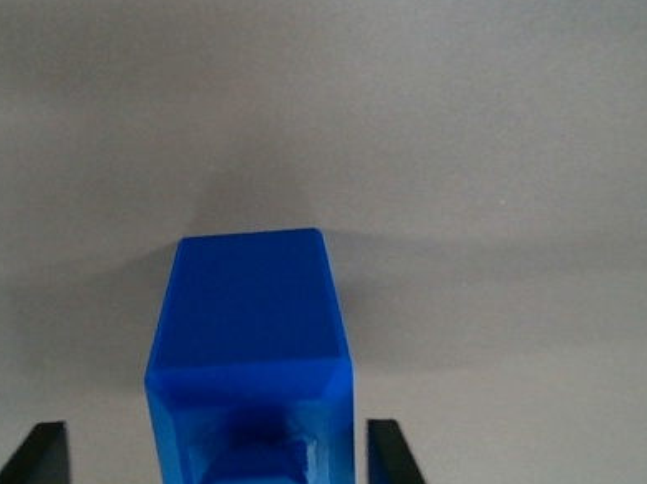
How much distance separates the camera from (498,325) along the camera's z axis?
224mm

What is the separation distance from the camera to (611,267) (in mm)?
218

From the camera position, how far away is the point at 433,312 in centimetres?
21.9

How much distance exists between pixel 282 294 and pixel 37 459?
2.74 inches

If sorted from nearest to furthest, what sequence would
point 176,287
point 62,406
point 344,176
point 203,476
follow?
point 203,476
point 176,287
point 344,176
point 62,406

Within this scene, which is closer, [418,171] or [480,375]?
[418,171]

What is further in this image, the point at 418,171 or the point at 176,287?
the point at 418,171

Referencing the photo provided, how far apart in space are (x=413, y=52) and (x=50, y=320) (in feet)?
0.470

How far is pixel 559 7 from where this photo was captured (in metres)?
0.180

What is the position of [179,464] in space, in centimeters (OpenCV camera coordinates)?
(-3.2, 5.0, 14.4)

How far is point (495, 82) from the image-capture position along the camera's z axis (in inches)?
7.37

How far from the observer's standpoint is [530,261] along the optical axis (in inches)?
8.43

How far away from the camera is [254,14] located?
0.172m

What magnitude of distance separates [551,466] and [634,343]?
0.191ft

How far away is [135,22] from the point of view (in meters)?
0.169

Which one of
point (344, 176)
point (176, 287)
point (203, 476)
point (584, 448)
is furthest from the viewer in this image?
point (584, 448)

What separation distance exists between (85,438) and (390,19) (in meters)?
0.178

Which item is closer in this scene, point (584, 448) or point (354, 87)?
point (354, 87)

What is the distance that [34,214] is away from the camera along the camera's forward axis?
190mm

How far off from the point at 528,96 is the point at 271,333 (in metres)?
0.104

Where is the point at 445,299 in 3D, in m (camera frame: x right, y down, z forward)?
(0.040, 0.019, 0.217)

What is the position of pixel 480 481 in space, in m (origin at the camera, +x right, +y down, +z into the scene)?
(0.059, 0.091, 0.254)

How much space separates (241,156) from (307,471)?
0.091 meters
